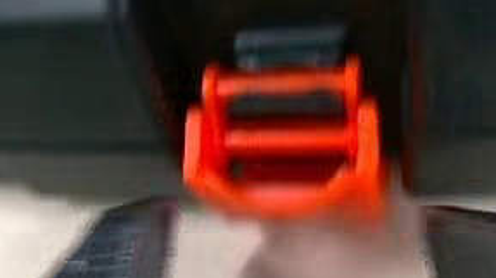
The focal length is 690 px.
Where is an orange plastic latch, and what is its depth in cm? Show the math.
Location: (258, 166)
Endpoints: (185, 138), (379, 138)
Size in pixels = 379 − 185 = 194 px
True size ≈ 2.7 cm
Distance from the camera = focal length × true size ÷ size in pixels = 690 × 2.7 ÷ 194 = 9.6 cm
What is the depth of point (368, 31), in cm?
9.5
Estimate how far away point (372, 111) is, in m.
0.097
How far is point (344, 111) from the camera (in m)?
0.097
